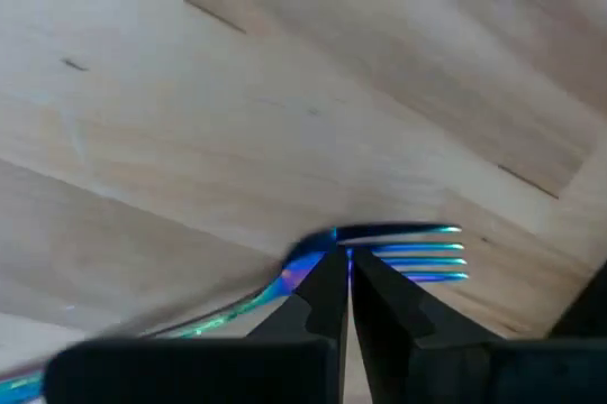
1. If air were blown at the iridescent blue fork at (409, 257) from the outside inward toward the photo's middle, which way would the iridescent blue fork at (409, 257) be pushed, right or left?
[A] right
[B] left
B
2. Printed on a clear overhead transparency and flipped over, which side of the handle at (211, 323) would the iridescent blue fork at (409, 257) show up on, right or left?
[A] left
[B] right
A
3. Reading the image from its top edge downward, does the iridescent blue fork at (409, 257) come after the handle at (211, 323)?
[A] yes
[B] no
B
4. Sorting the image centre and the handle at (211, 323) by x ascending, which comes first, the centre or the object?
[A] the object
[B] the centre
A
